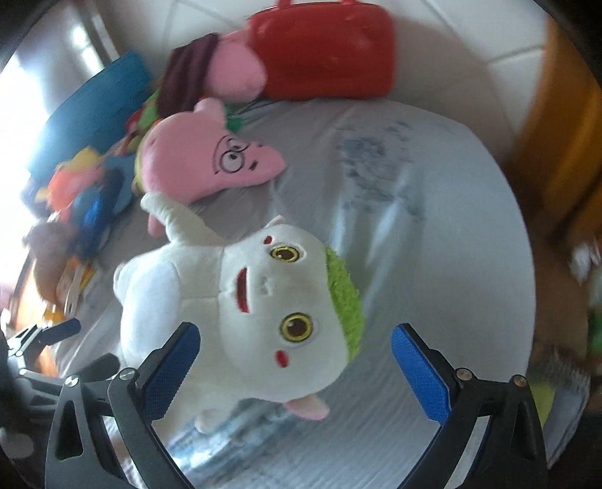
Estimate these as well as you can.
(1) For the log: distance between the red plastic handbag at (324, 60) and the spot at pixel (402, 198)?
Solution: ~32.1 cm
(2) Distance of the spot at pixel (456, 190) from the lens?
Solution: ~26.9 cm
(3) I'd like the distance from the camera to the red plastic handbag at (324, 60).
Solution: ~33.2 cm
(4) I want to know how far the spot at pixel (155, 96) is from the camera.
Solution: ~37.6 cm
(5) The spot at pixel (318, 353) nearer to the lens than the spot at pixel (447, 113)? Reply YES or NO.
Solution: YES
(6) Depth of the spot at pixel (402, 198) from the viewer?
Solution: ~27.5 cm
